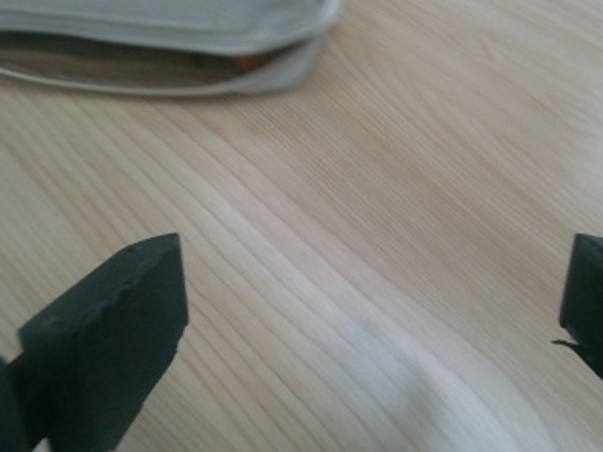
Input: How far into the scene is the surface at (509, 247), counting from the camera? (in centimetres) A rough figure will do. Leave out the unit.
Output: 17
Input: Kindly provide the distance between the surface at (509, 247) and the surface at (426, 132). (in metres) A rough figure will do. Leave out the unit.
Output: 0.07
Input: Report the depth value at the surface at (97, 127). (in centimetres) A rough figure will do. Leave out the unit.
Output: 21
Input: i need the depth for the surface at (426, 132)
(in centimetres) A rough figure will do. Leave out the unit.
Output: 20
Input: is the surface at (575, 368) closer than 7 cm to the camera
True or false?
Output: False
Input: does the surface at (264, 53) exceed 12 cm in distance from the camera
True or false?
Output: True
